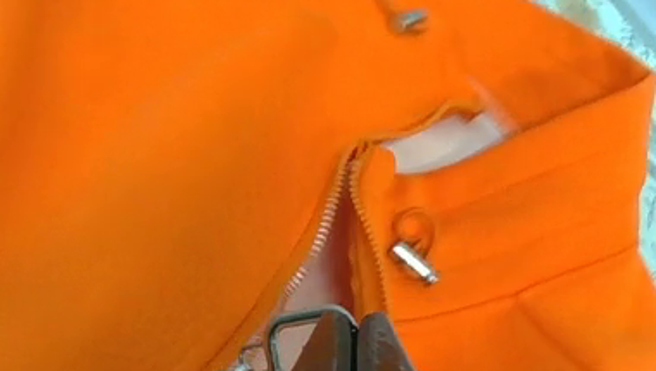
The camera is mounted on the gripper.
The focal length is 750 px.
| depth to the surface at (100, 237) | 0.25 m |
| the surface at (460, 247) depth value | 0.31 m |
| range the surface at (384, 242) to the surface at (460, 247) | 0.04 m |
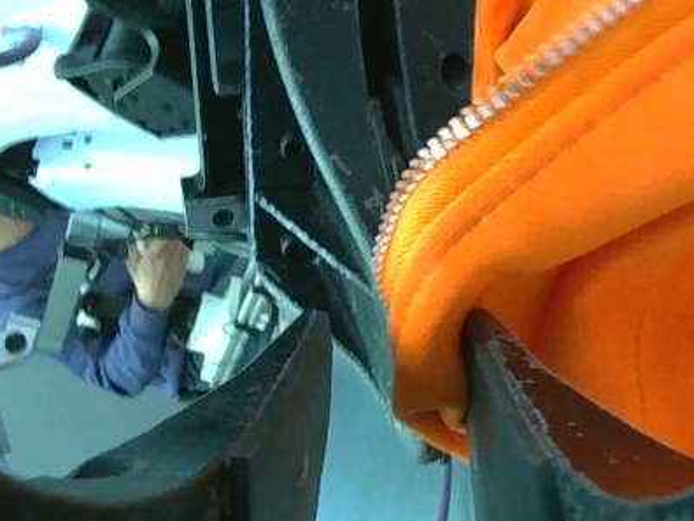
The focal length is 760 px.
| depth to the surface at (354, 432) | 0.71 m |
| the surface at (11, 192) depth value | 0.49 m |
| range the surface at (148, 463) to the surface at (354, 432) | 0.65 m |
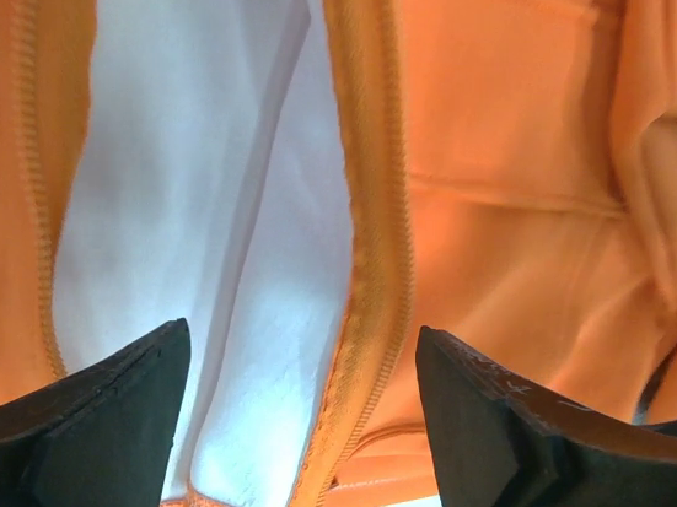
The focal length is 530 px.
| depth to the surface at (118, 319) | 0.17 m |
| the surface at (458, 284) depth value | 0.21 m |
| range the surface at (388, 60) to the surface at (96, 328) | 0.12 m |
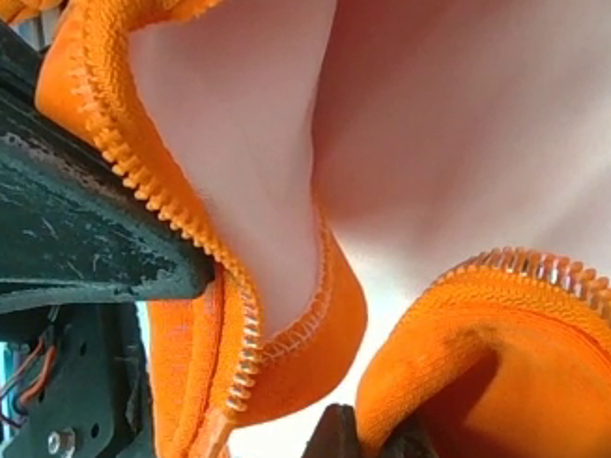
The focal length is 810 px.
| depth to the surface at (535, 64) | 0.22 m |
| the surface at (51, 249) depth value | 0.14 m |
| range the surface at (587, 28) to the surface at (51, 249) | 0.15 m |
